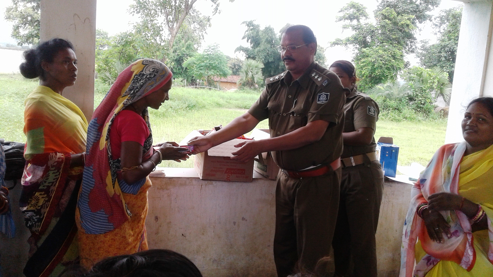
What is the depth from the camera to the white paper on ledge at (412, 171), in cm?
342.6
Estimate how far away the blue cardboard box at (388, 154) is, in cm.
306.8
